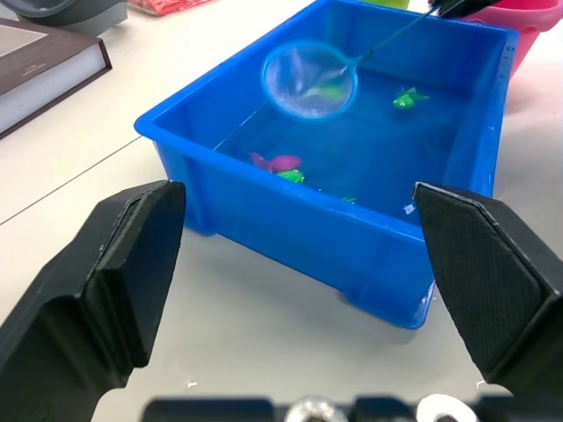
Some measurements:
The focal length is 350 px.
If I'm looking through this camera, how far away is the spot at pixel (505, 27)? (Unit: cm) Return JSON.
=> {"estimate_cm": 31.5}
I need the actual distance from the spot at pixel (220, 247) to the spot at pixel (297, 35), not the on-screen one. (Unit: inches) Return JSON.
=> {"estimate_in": 8.1}
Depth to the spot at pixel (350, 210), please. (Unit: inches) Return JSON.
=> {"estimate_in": 6.2}
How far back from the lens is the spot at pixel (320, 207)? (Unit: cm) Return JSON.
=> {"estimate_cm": 16.0}
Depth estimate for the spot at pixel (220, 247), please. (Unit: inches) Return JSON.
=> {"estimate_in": 9.4}
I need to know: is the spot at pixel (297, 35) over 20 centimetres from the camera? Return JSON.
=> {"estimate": true}
